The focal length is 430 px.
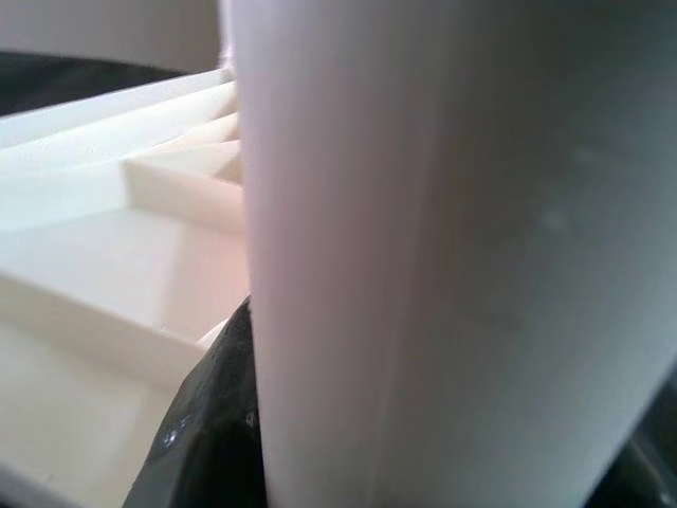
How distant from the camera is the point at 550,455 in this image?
0.201 feet

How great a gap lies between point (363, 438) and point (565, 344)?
32 mm

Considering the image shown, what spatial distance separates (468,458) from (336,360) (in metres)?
0.024

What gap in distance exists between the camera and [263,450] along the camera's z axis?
0.223 ft

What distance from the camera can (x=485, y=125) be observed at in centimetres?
4.3

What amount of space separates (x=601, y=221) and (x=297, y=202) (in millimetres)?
35

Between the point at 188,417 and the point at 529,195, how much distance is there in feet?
0.174

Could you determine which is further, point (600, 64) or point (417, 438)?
point (417, 438)

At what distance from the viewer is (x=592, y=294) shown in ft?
0.167

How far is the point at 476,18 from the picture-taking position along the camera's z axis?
0.040 m

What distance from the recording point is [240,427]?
62 mm

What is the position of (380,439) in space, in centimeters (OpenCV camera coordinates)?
(0.6, 2.8, 6.4)

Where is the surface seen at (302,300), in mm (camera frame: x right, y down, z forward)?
(-5, 7, 61)

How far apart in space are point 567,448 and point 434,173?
0.149 feet

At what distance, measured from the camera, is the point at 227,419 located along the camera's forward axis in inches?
2.42

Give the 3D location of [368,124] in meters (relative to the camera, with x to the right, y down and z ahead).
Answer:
(0.003, -0.014, 0.047)

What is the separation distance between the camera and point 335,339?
0.060 metres

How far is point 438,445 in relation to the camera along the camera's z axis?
0.061m
